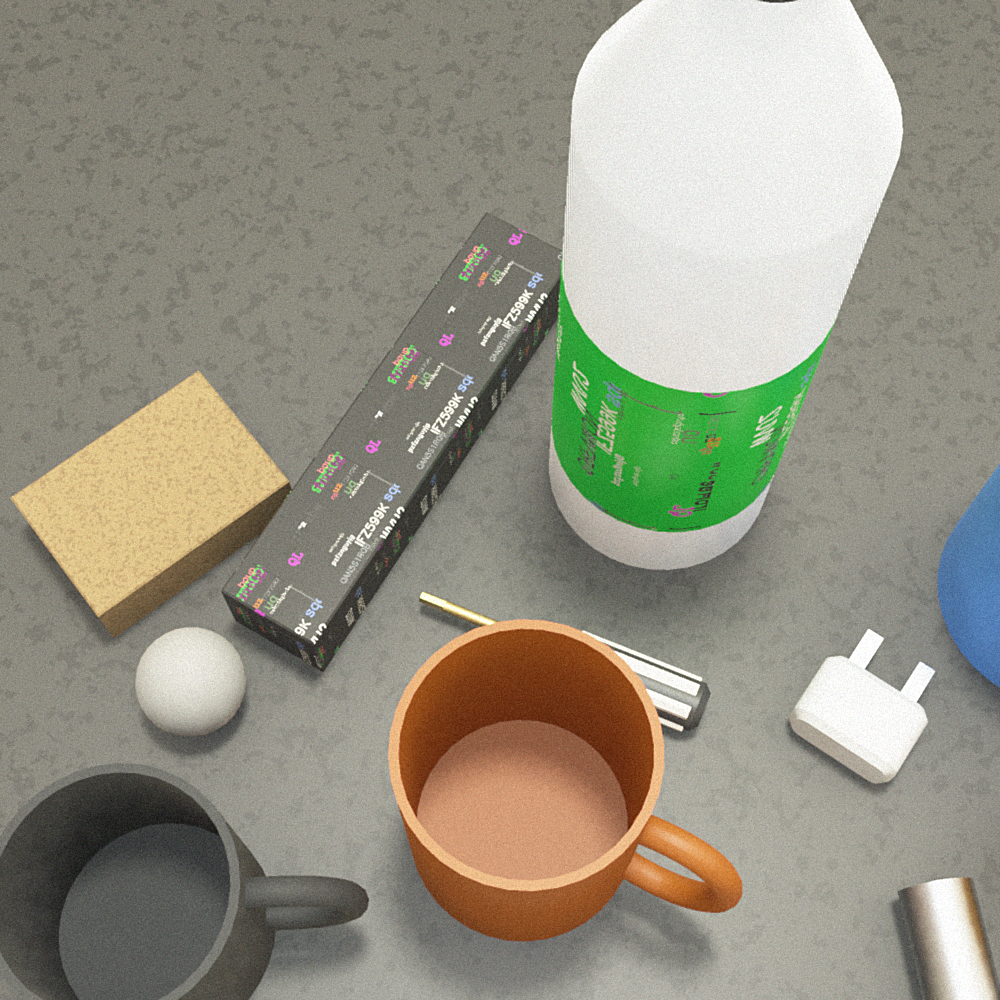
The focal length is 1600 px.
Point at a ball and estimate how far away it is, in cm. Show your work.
Position in the image: (190, 681)
Endpoints: (151, 720), (229, 642)
Size in the image = √((229 - 151)² + (720 - 642)²) = 110 px
Real size ≈ 3.9 cm
Depth = focal length × real size / size in the image = 1600 × 3.9 / 110 = 56.7 cm
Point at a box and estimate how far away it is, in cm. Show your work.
Position in the image: (155, 502)
Endpoints: (62, 567), (249, 434)
Size in the image = √((249 - 62)² + (567 - 434)²) = 229 px
Real size ≈ 8.6 cm
Depth = focal length × real size / size in the image = 1600 × 8.6 / 229 = 60.1 cm
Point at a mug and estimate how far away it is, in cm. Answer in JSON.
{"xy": [144, 894], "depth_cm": 57.4}
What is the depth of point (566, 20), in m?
0.727
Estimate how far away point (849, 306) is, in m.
0.670
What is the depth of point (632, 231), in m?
0.419
